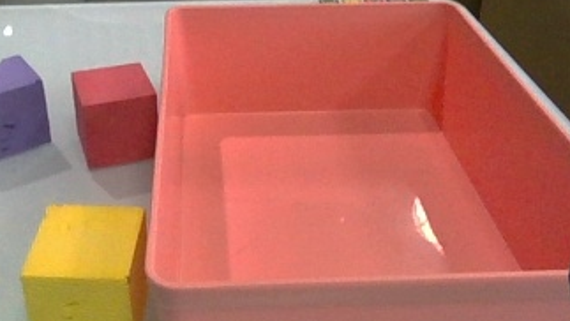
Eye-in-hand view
Question: Horizontal direction for moving the salmon bin at (375, 200) to the block at (83, 268)? (left/right)
Answer: Left

Question: Image question: is the block at (83, 268) up or down from the salmon bin at (375, 200)?
Answer: Down

